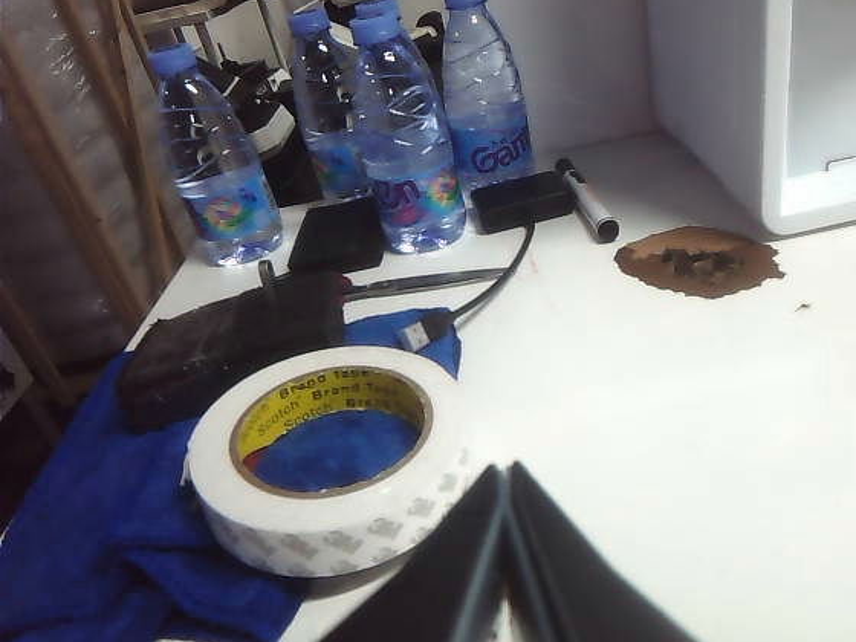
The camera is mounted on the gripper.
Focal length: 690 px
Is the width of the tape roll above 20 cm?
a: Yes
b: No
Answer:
b
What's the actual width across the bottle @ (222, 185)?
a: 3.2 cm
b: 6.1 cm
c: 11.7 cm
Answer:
b
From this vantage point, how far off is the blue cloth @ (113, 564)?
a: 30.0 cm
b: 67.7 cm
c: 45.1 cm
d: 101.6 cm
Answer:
a
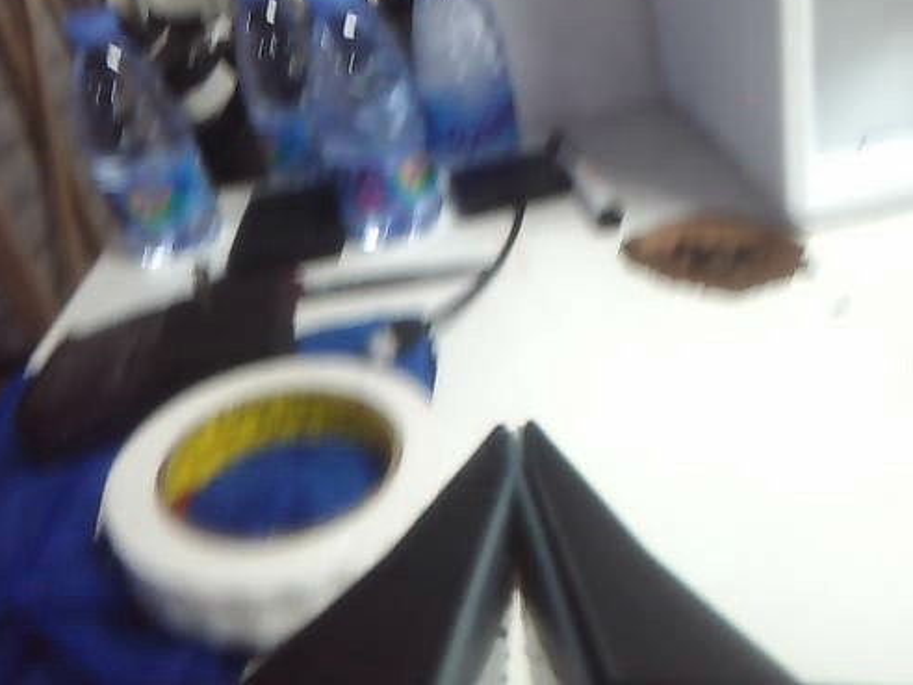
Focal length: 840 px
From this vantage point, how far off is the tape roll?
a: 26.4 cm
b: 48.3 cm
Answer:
a
